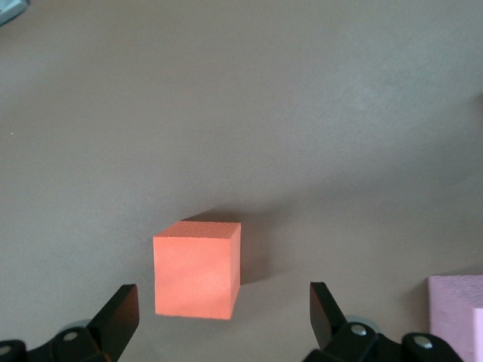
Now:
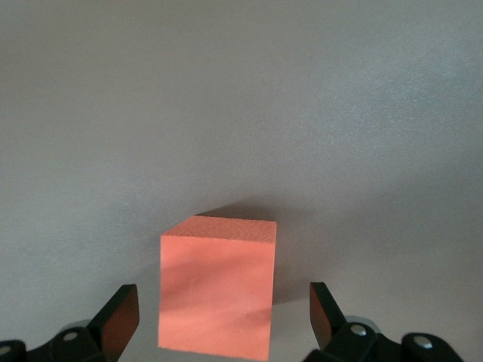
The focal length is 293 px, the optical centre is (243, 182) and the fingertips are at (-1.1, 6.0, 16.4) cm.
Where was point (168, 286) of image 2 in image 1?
[160, 274]
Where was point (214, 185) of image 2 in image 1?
[194, 198]
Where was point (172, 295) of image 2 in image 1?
[163, 280]
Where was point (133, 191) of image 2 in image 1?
[134, 204]
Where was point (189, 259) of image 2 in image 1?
[172, 252]
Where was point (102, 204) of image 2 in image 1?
[110, 215]
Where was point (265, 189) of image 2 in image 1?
[231, 199]
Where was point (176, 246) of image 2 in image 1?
[164, 244]
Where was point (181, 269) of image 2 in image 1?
[167, 259]
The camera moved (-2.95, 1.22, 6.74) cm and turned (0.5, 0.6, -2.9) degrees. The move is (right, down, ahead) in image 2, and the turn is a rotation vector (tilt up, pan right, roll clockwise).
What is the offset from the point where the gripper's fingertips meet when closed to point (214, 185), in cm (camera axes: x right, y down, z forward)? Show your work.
Same point in image 1: (194, 198)
Lens distortion: small
Corrected for the turn = (194, 198) rotated by (-0.5, -0.6, 2.9) degrees = (190, 198)
Disparity in x = 190 − 214 = -24 px
Pixels from centre = 190 − 243 = -53 px
Depth = (focal length × move right − pixels from centre × move ahead) ÷ disparity = (293 × (-2.95) − (-53) × 6.74) ÷ (-24) = (-864.35 − (-357.22)) ÷ (-24) = -507.13 ÷ (-24) = 21.1 cm
Right of the camera = (x − centre x) × depth ÷ focal length = (214 − 243) × 21.1 ÷ 293 = -2.1 cm
Down from the camera = (y − centre y) × depth ÷ focal length = (185 − 182) × 21.1 ÷ 293 = 0.2 cm
Offset = (right, down, depth) − fingertips = (-2.1, 0.2, 21.1) − (-1.1, 6.0, 16.4) = (-1.0, -5.8, 4.7) cm
Between the fingers? no
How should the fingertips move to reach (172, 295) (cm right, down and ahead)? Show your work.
Same point in image 1: (163, 280)
Lens distortion: small
Corrected for the turn = (163, 280) rotated by (-0.5, -0.6, 2.9) degrees = (154, 279)
Disparity in x = 154 − 172 = -18 px
Pixels from centre = 154 − 243 = -89 px
Depth = (focal length × move right − pixels from centre × move ahead) ÷ disparity = (293 × (-2.95) − (-89) × 6.74) ÷ (-18) = (-864.35 − (-599.86)) ÷ (-18) = -264.49 ÷ (-18) = 14.7 cm
Right of the camera = (x − centre x) × depth ÷ focal length = (172 − 243) × 14.7 ÷ 293 = -3.6 cm
Down from the camera = (y − centre y) × depth ÷ focal length = (295 − 182) × 14.7 ÷ 293 = 5.7 cm
Offset = (right, down, depth) − fingertips = (-3.6, 5.7, 14.7) − (-1.1, 6.0, 16.4) = (-2.5, -0.3, -1.7) cm
Between the fingers? maybe
